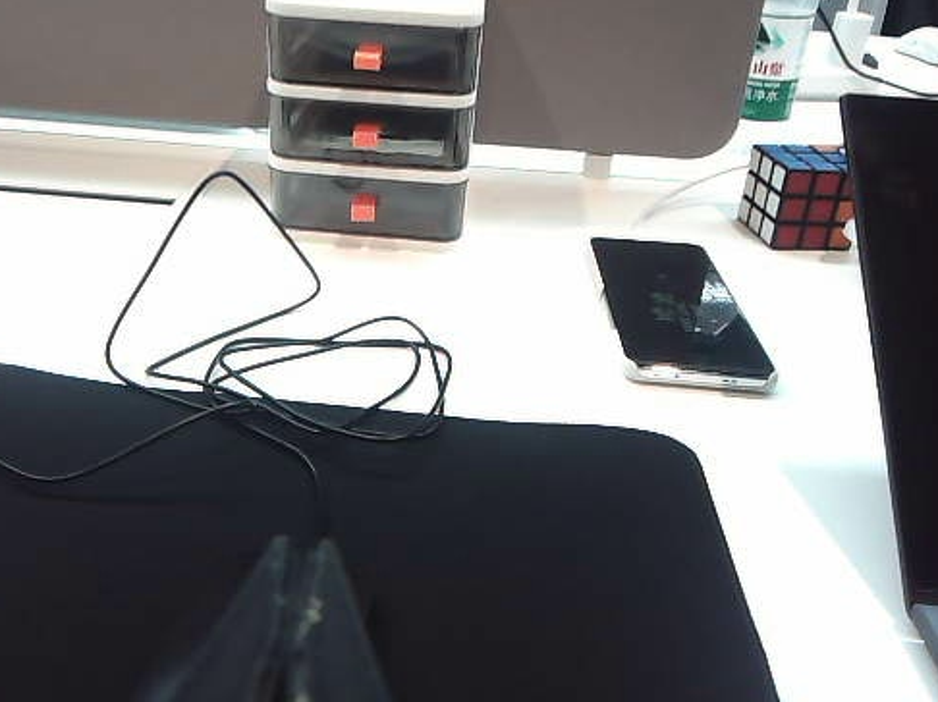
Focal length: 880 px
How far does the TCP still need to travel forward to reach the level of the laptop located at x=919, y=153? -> ~246 millimetres
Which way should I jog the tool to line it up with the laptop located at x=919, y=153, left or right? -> right
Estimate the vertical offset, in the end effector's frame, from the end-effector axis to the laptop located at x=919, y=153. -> down by 67 millimetres
